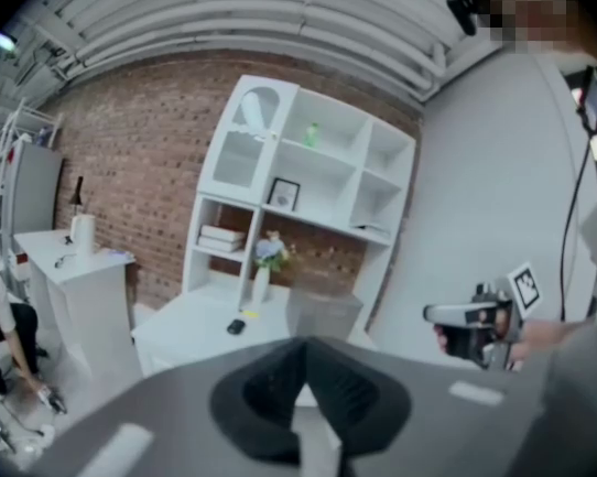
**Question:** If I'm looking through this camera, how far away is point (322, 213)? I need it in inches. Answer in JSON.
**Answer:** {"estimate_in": 39.5}

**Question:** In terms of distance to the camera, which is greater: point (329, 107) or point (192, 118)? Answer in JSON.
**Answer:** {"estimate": "point (192, 118)"}

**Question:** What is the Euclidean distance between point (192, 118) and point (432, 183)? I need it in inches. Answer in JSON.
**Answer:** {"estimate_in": 68.4}

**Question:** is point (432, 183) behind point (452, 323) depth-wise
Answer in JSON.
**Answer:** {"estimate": true}

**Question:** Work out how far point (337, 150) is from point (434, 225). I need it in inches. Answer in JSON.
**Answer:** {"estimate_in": 30.8}

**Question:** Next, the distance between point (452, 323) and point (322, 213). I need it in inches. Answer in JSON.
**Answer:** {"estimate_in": 35.2}

